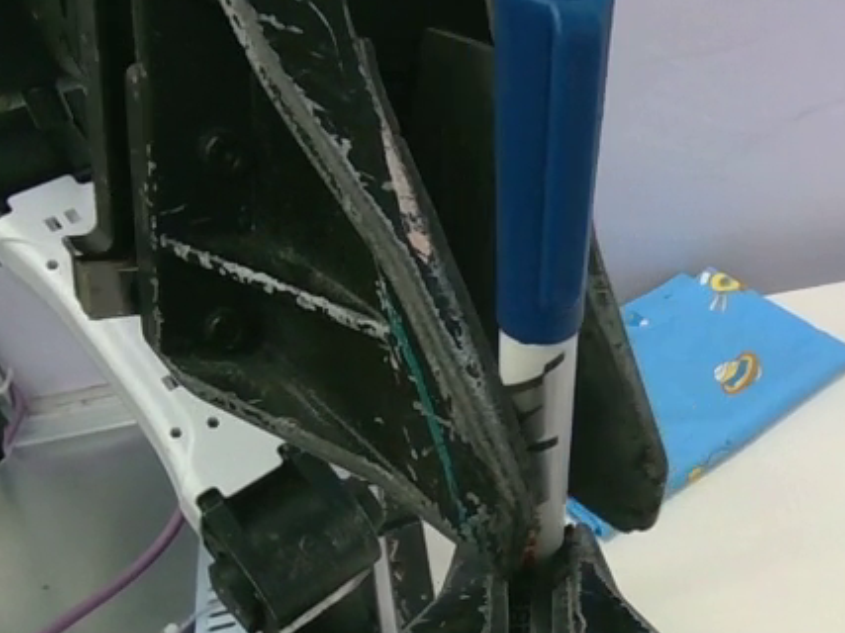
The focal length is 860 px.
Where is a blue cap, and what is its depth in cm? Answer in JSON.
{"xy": [564, 86], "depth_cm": 8.5}
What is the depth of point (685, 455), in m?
0.614
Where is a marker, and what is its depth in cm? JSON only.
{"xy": [541, 208], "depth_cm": 9.4}
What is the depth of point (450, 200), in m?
0.144
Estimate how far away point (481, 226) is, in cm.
14.1
